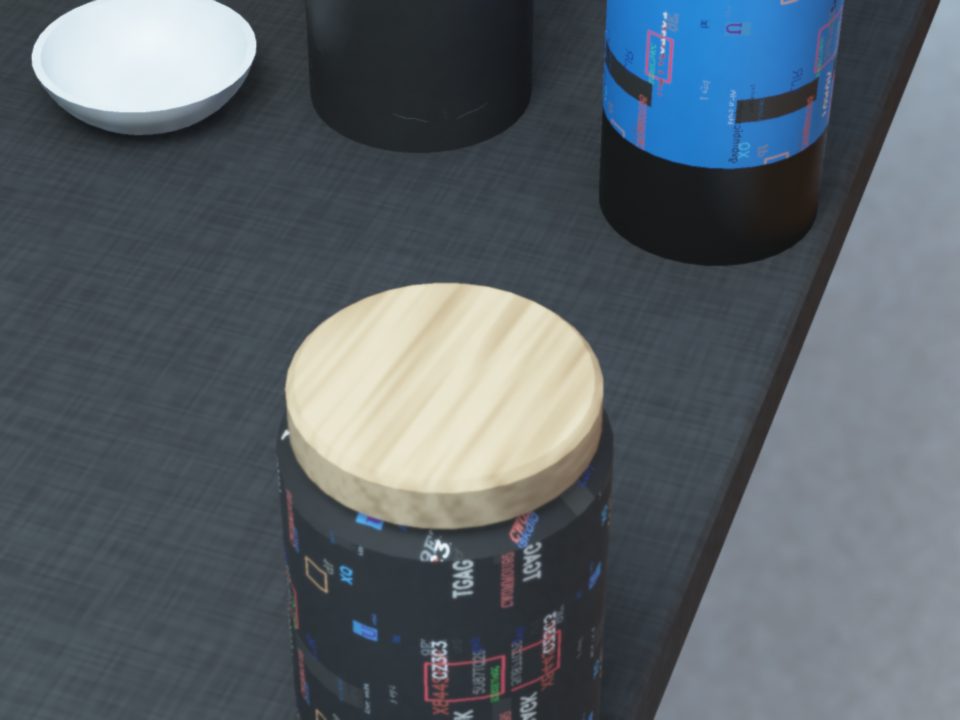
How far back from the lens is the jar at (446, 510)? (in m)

Close to 0.493 meters.

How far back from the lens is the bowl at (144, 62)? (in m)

Close to 0.832 meters.

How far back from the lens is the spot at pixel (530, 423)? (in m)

Close to 0.504 meters.

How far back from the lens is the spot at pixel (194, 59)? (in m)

Close to 0.831 meters.

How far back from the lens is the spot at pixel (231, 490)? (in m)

Close to 0.663 meters.

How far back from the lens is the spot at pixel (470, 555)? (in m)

Close to 0.499 meters.

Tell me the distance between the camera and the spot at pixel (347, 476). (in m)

Looks like 0.495 meters.

